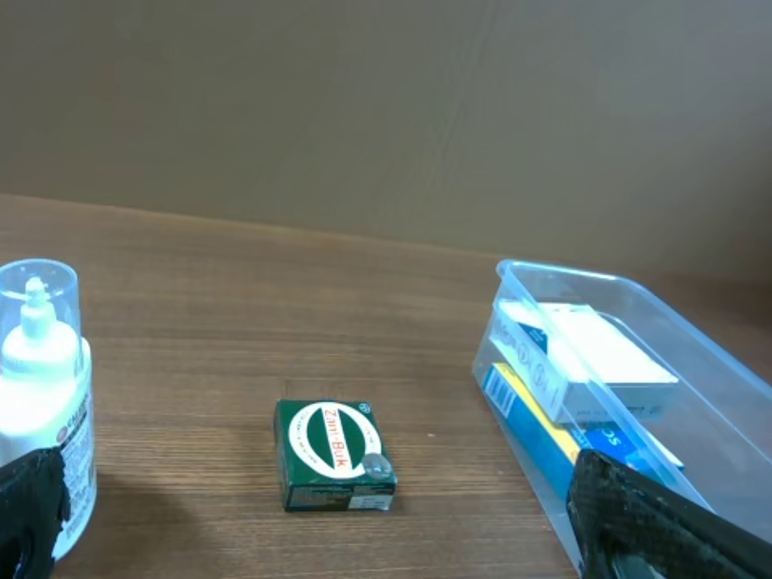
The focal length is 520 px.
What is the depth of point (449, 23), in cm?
53.7
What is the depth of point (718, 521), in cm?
6.7
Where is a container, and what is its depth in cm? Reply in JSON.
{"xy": [755, 451], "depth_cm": 31.9}
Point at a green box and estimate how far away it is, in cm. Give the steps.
Pixel: (332, 457)
Edge pixels: (335, 402), (335, 510)
Size in the image = 510 - 402 = 108 px
True size ≈ 6.4 cm
Distance = focal length × true size / size in the image = 520 × 6.4 / 108 = 30.8 cm
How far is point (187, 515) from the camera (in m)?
0.272
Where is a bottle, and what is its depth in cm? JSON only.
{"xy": [42, 402], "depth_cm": 19.5}
